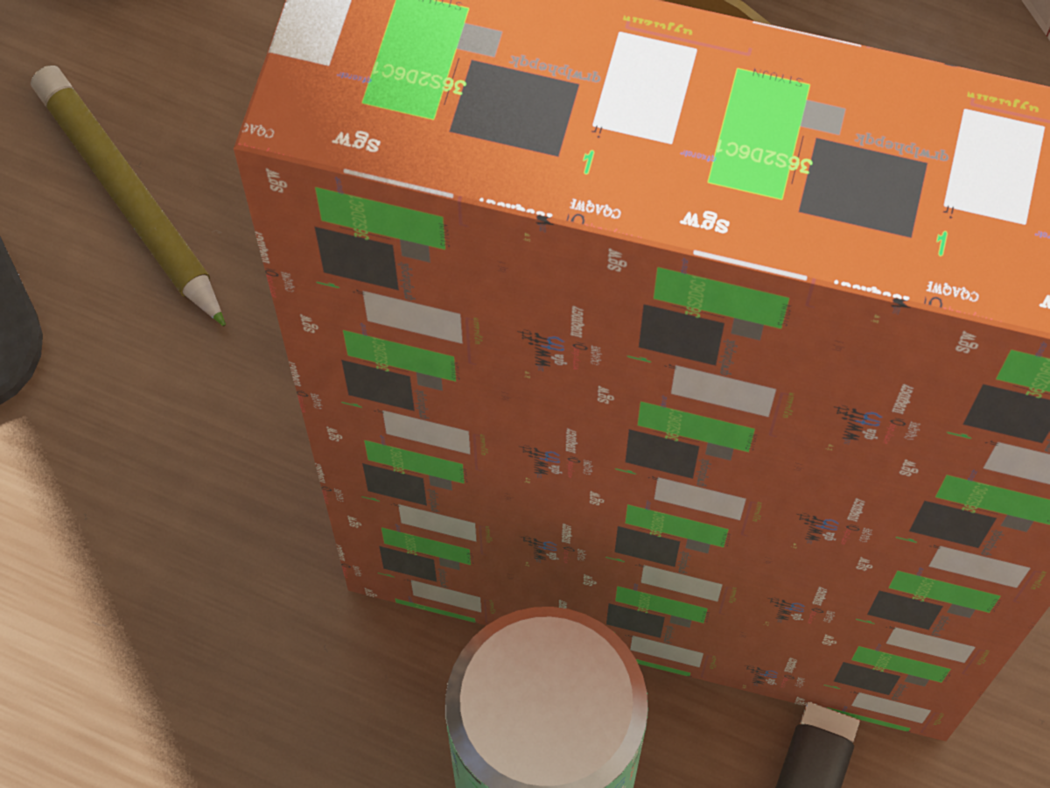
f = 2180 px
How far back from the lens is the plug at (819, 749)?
68.5 centimetres.
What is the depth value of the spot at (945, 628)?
59.6 centimetres.
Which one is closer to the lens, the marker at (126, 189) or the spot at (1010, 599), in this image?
The spot at (1010, 599).
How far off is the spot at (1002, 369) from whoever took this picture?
44.1 centimetres.
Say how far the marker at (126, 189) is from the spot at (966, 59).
30.6 centimetres.
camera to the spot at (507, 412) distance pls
53.3 centimetres.
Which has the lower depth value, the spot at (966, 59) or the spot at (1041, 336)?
The spot at (1041, 336).
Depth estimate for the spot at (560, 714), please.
56.6 centimetres.
